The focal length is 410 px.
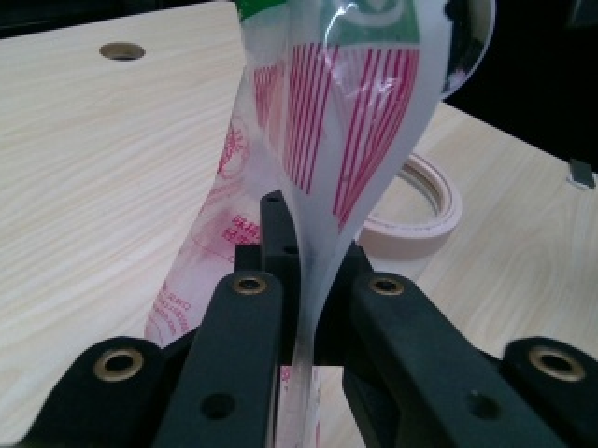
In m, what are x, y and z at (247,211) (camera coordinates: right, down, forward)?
(-0.019, -0.004, 0.149)

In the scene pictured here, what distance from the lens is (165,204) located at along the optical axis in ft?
0.960

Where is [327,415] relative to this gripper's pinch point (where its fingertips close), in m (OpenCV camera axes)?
(0.019, 0.105, 0.105)

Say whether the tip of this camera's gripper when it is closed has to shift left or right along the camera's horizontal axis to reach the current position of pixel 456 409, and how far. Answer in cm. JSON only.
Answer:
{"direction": "right", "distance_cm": 2.3}

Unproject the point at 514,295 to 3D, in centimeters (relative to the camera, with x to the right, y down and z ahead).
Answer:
(15.5, 5.2, 30.4)

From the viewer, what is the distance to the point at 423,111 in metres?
0.071

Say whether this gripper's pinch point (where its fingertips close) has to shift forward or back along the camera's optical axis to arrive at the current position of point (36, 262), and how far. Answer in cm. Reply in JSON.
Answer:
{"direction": "forward", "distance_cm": 12.8}

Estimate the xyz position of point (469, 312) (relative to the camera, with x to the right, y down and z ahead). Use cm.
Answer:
(11.5, 6.0, 28.4)

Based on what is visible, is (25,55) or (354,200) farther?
(25,55)

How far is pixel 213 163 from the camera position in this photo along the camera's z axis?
33.6cm

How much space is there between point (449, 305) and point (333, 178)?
233mm

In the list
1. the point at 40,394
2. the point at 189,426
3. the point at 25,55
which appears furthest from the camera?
the point at 25,55

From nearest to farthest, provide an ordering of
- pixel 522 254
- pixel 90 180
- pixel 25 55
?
pixel 90 180 → pixel 522 254 → pixel 25 55

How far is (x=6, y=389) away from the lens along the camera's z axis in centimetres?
18.4

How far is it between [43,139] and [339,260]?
325 millimetres

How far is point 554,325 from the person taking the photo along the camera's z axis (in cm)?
29.1

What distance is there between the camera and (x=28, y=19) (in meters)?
0.926

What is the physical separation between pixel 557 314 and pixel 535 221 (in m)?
0.104

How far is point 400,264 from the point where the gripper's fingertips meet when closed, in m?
0.106

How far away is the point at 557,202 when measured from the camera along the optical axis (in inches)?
15.89

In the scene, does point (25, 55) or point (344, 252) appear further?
point (25, 55)

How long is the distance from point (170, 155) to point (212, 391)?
0.308m

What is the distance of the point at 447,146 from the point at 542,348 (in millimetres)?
405

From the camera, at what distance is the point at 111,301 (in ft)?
0.750

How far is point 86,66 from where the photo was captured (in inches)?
16.07

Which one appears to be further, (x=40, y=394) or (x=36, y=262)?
(x=36, y=262)

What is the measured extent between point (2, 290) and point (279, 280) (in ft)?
0.698
